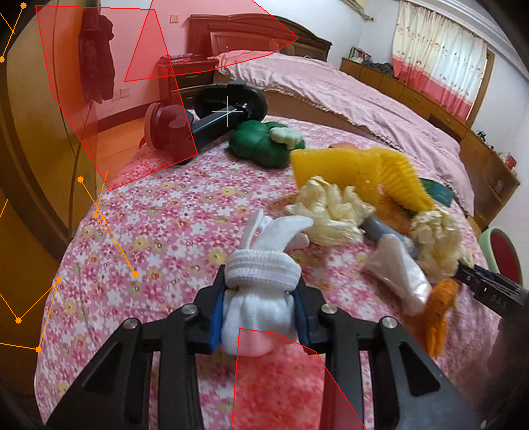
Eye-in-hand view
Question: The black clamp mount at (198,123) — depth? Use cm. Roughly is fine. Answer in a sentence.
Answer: As far as I can tell, the black clamp mount at (198,123) is 20cm from the camera.

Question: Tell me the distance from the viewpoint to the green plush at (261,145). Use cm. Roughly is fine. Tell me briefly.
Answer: The depth at the green plush at (261,145) is 21cm.

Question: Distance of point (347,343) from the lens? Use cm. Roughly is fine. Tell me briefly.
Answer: From the lens, point (347,343) is about 6cm away.

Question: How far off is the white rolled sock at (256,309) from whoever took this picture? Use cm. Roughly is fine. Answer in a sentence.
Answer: The estimated depth of the white rolled sock at (256,309) from the camera is 8cm.

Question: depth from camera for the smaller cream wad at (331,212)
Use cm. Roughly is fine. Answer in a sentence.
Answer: Along the camera's viewing axis, the smaller cream wad at (331,212) is 14cm out.

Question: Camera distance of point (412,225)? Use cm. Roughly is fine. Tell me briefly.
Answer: Point (412,225) lies at roughly 16cm from the camera.

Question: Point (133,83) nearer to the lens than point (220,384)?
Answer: No

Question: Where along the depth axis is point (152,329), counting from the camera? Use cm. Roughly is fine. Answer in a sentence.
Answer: Seen from the camera, point (152,329) lies at a depth of 7cm.

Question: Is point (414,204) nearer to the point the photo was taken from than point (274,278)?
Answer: No

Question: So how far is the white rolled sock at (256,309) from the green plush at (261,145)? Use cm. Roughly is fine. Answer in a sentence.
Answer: The Euclidean distance from the white rolled sock at (256,309) to the green plush at (261,145) measures 18cm.

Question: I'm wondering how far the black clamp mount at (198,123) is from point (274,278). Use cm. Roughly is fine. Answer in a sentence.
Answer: The distance from point (274,278) to the black clamp mount at (198,123) is 19cm.

